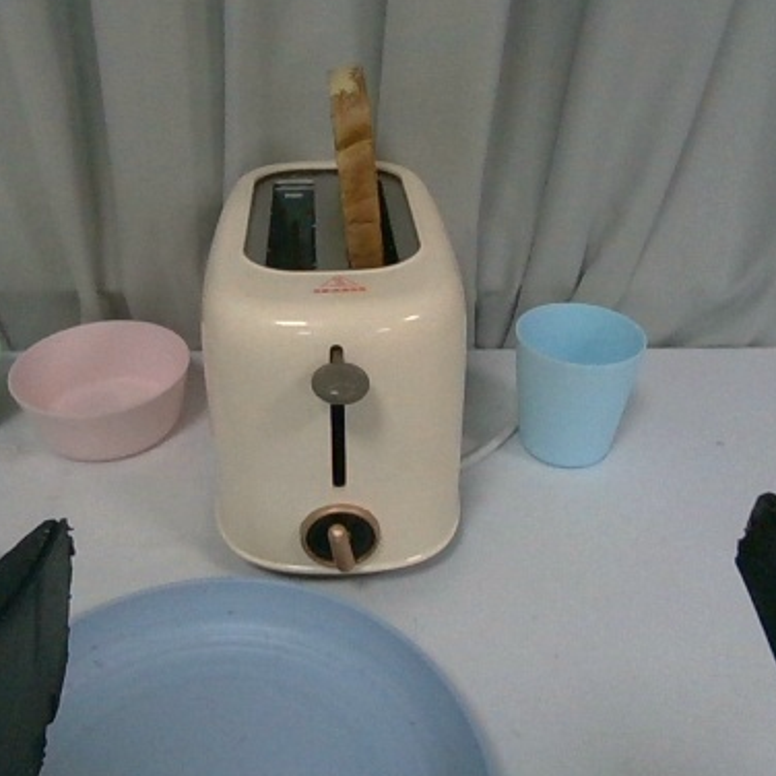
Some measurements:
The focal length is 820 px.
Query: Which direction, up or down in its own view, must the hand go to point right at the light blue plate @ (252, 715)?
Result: Camera frame says down.
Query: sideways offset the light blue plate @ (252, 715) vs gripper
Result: Just about 1.3 in to the left.
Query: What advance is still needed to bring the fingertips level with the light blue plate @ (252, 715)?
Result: The light blue plate @ (252, 715) is 6.0 in ahead.
